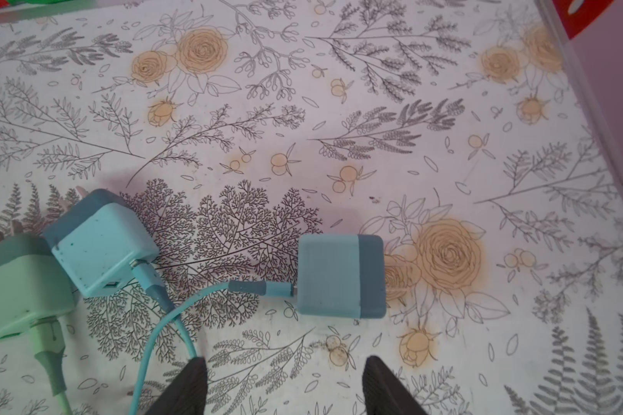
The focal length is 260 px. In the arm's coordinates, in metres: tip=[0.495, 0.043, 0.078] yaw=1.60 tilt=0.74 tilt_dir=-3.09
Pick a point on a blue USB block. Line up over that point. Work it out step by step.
Blue USB block: at (339, 261)
Where the gripper would land: (284, 346)
Error right in the image ≈ 0.029 m
Error up in the image ≈ 0.043 m
Image right, in the arm's axes = (cos(yaw), sin(yaw)) = (cos(1.60), sin(1.60)) = (-0.029, 1.000)
Image up, in the arm's axes = (-sin(yaw), cos(yaw)) = (-1.000, -0.029)
Move = error right × image right + error up × image up = 0.029 × (-0.029, 1.000) + 0.043 × (-1.000, -0.029) = (-0.044, 0.028) m
Target = tip + move = (0.495, 0.043) + (-0.044, 0.028) = (0.451, 0.071) m
Length of the move = √((-0.044)² + 0.028²) = 0.052 m
Lined up before the move (within 0.02 m)? 0.052 ≥ 0.02, so no
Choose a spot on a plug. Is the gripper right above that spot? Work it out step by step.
Plug: at (15, 288)
Where the gripper would land: (284, 346)
Error right in the image ≈ -0.144 m
Error up in the image ≈ 0.031 m
Image right, in the arm's axes = (cos(yaw), sin(yaw)) = (cos(1.60), sin(1.60)) = (-0.029, 1.000)
Image up, in the arm's axes = (-sin(yaw), cos(yaw)) = (-1.000, -0.029)
Move = error right × image right + error up × image up = -0.144 × (-0.029, 1.000) + 0.031 × (-1.000, -0.029) = (-0.027, -0.145) m
Target = tip + move = (0.495, 0.043) + (-0.027, -0.145) = (0.468, -0.102) m
Length of the move = √((-0.027)² + (-0.145)²) = 0.147 m
Lined up (within 0.02 m)? 0.147 ≥ 0.02, so no
